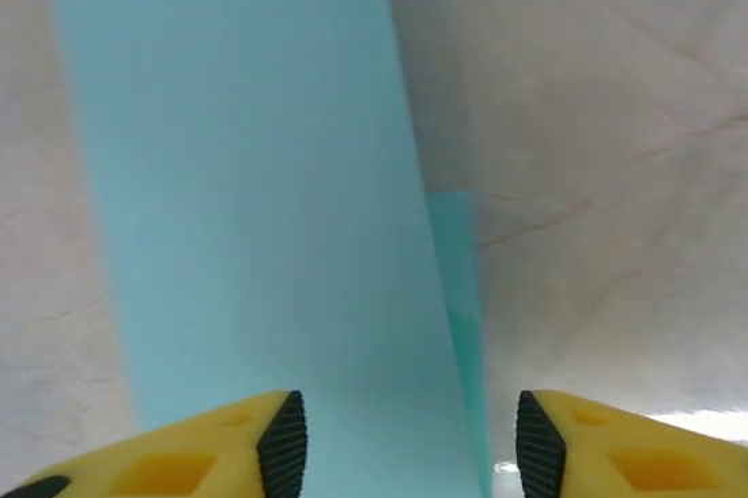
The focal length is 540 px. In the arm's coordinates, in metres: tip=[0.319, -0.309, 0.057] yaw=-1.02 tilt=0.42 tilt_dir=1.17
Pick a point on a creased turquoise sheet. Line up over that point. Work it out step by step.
Creased turquoise sheet: at (227, 40)
Where the gripper would land: (447, 344)
Error right in the image: about -0.055 m
Error up in the image: about 0.074 m
Image right, in the arm's axes = (cos(yaw), sin(yaw)) = (cos(-1.02), sin(-1.02)) = (0.523, -0.852)
Image up, in the arm's axes = (-sin(yaw), cos(yaw)) = (0.852, 0.523)
Move = error right * image right + error up * image up = -0.055 * (0.523, -0.852) + 0.074 * (0.852, 0.523) = (0.034, 0.086) m
Target = tip + move = (0.319, -0.309) + (0.034, 0.086) = (0.353, -0.223) m
Length of the move = sqrt(0.034^2 + 0.086^2) = 0.092 m
Already lined up (within 0.02 m)? 0.092 >= 0.02, so no
